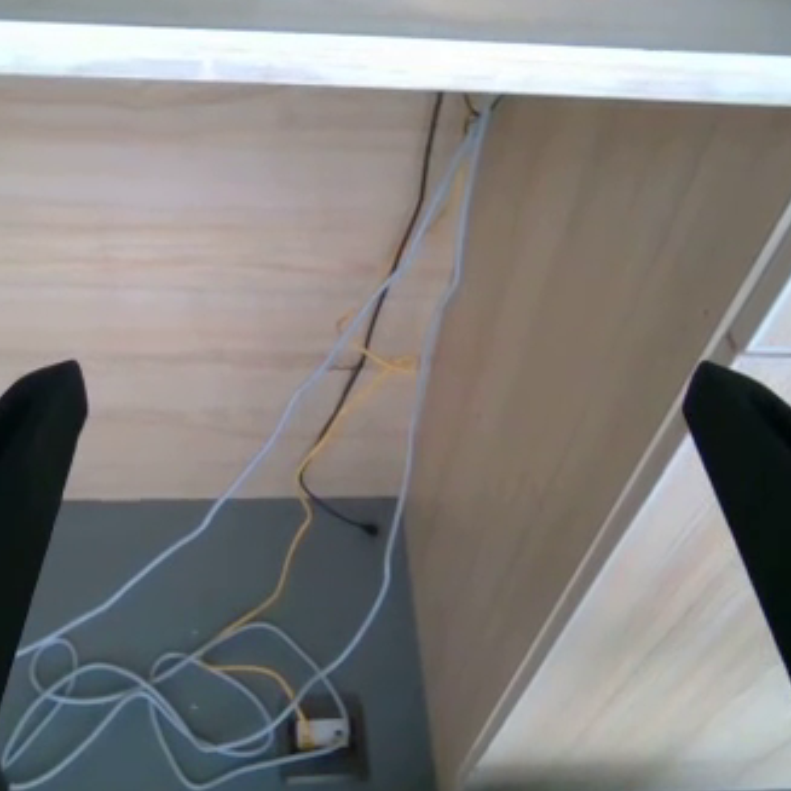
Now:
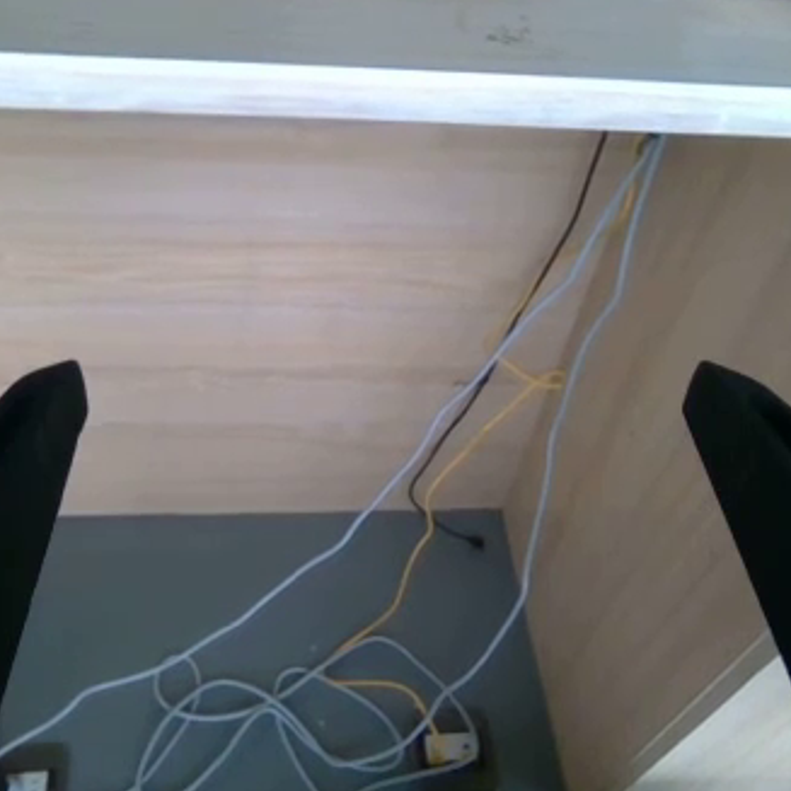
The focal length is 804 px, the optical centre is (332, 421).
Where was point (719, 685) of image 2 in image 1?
[525, 667]
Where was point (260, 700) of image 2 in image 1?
[133, 684]
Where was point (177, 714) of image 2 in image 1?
[49, 697]
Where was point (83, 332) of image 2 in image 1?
out of view
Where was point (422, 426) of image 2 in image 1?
[304, 412]
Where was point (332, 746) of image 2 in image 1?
[202, 730]
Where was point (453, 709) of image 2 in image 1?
[327, 695]
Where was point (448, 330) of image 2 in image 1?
[313, 313]
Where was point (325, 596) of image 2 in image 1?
[211, 581]
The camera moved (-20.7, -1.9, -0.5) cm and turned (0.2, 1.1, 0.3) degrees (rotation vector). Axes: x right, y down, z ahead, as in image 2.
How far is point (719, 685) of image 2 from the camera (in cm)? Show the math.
In image 1: (525, 667)
Lens distortion: small
Corrected for the turn = (525, 667) rotated by (-0.2, -1.1, -0.3) degrees = (510, 668)
Shift in x = 510 - 719 = -209 px
Pixels from centre = 510 - 332 = 178 px
Depth = (focal length * move right - pixels from centre * move ahead) / shift = (804 * (-20.7) - 178 * (-0.5)) / (-209) = (-16642.8 - (-89)) / (-209) = -16553.8 / (-209) = 79.2 cm
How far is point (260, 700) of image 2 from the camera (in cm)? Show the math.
In image 1: (133, 684)
Lens distortion: small
Corrected for the turn = (133, 684) rotated by (-0.2, -1.1, -0.3) degrees = (118, 690)
Shift in x = 118 - 260 = -142 px
Pixels from centre = 118 - 332 = -214 px
Depth = (focal length * move right - pixels from centre * move ahead) / shift = (804 * (-20.7) - (-214) * (-0.5)) / (-142) = (-16642.8 - 107) / (-142) = -16749.8 / (-142) = 118.0 cm
